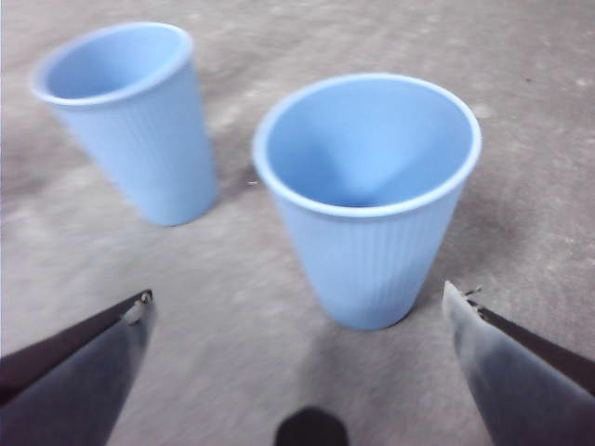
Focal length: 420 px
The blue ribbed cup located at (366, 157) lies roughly 3.9 in from the fingertips.
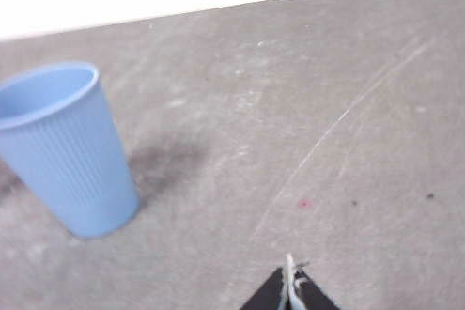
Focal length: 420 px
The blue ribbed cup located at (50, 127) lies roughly 7.9 in from the fingertips.
